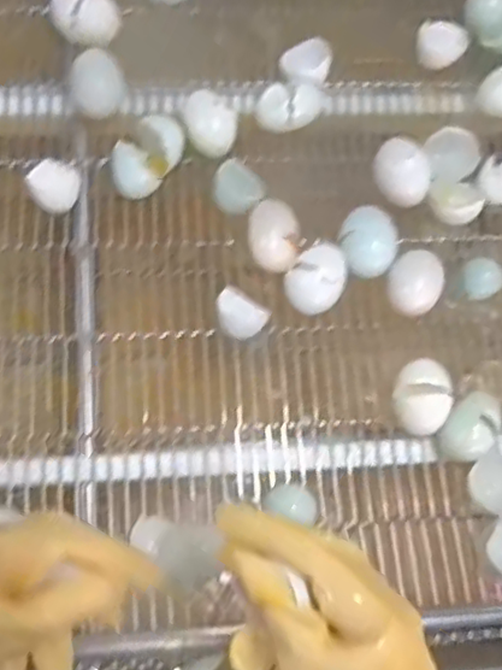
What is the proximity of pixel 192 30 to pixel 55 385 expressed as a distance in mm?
634

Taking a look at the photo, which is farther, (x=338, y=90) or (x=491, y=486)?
(x=338, y=90)

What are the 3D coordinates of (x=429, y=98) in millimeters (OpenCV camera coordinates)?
(170, -225, 698)

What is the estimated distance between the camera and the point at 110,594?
349 millimetres

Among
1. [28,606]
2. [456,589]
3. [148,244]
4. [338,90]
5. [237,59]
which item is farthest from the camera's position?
[237,59]

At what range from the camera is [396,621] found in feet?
1.066

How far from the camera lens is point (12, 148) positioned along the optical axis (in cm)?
62.8

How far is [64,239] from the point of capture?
600 millimetres

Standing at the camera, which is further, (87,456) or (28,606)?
(87,456)

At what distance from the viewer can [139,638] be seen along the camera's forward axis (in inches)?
18.14

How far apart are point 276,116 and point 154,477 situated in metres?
0.334

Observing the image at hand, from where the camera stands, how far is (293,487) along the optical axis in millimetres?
535

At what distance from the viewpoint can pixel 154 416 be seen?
21.54 inches

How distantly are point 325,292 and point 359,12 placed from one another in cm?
57.6

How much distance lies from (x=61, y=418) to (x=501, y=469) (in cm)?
34.5

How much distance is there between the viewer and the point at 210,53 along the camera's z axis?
1005 millimetres

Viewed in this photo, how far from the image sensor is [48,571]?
1.086 feet

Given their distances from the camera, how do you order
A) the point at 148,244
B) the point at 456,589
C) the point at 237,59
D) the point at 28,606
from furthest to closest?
the point at 237,59 → the point at 148,244 → the point at 456,589 → the point at 28,606

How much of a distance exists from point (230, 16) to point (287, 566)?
2.775ft

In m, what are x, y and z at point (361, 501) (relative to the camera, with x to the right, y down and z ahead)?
(0.088, 0.133, 0.545)

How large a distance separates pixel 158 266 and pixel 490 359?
1.474ft

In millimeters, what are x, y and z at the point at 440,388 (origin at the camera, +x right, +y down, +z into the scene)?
(147, 43, 545)
